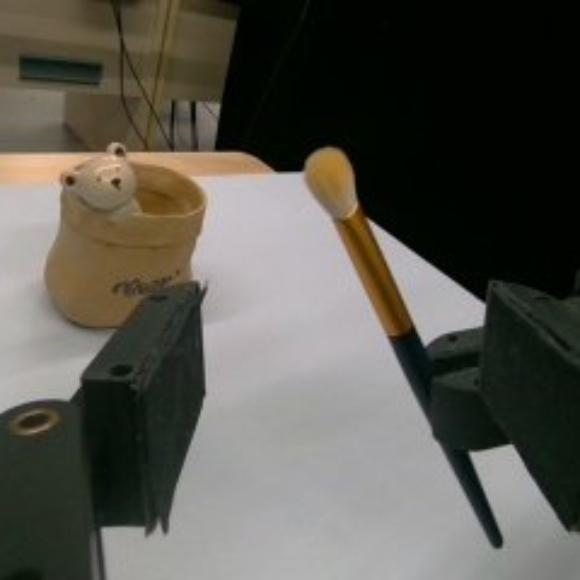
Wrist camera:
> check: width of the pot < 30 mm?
No
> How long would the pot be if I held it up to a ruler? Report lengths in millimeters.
101 mm
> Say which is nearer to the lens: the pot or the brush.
The brush
